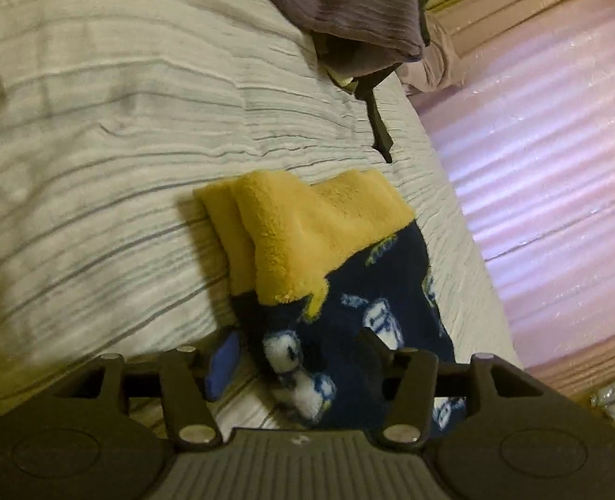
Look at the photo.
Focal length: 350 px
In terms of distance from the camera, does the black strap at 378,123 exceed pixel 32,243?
yes
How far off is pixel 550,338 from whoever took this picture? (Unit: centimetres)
Somewhere near 179.9 centimetres.
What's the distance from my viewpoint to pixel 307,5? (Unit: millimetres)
That's 310 millimetres.
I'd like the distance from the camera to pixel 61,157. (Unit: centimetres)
It's roughly 11.0 centimetres from the lens.
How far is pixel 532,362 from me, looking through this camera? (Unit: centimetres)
I'd estimate 187.6 centimetres.
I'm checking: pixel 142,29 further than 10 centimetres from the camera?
yes
